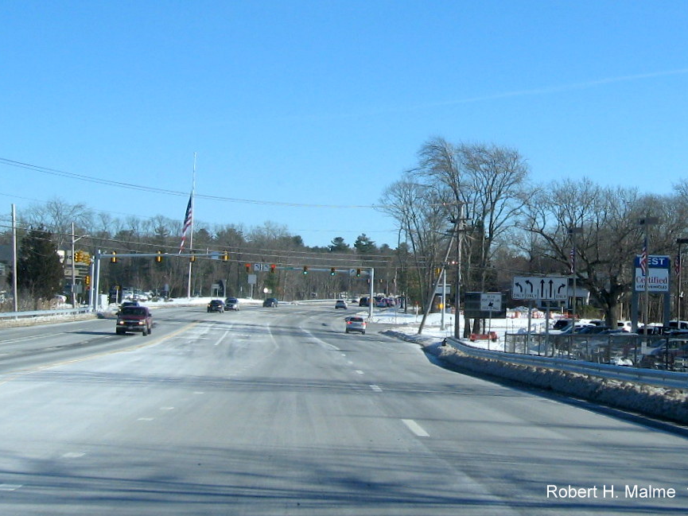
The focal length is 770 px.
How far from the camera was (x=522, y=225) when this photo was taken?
72956mm

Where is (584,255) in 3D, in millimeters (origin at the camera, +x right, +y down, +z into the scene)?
(22505, -222, 72004)

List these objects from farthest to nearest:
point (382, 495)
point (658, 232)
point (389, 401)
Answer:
point (658, 232), point (389, 401), point (382, 495)

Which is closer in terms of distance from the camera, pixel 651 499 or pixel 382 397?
pixel 651 499

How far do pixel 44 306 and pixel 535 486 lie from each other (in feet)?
217

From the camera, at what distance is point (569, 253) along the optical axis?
72.4 m

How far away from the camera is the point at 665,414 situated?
15647 mm

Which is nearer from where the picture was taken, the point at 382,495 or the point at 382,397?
the point at 382,495

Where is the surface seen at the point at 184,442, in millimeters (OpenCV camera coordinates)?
(-2238, 2596, 10865)

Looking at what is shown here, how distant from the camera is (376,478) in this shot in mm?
8741

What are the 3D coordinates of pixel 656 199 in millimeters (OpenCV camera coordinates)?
(32126, -6047, 79229)

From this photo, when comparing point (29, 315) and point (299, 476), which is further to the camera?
point (29, 315)

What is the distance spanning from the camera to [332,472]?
9008 mm

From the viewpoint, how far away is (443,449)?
1072 centimetres

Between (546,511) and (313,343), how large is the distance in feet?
138

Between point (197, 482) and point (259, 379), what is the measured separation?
1413 centimetres

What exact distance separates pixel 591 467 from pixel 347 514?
3.88 m

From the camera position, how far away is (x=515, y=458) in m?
10.2

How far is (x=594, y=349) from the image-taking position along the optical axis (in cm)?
2916

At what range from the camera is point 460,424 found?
13479 millimetres

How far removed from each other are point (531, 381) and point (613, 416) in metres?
8.96

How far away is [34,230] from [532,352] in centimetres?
5355

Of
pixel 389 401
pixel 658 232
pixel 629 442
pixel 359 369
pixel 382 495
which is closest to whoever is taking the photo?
pixel 382 495
